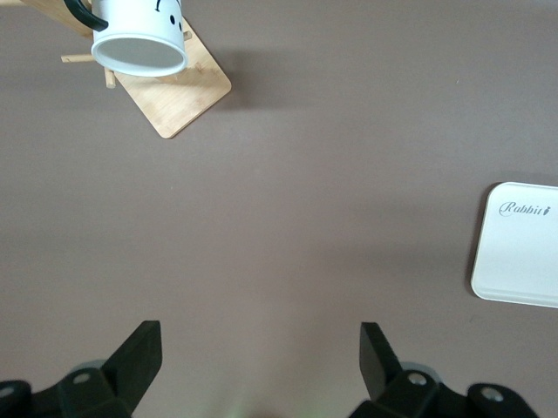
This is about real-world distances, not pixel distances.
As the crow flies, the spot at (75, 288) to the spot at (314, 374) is 52 cm.
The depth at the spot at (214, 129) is 62 cm.
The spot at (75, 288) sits 68 cm from the camera.
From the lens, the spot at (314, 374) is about 68 cm away.
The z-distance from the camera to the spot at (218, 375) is 69 cm.
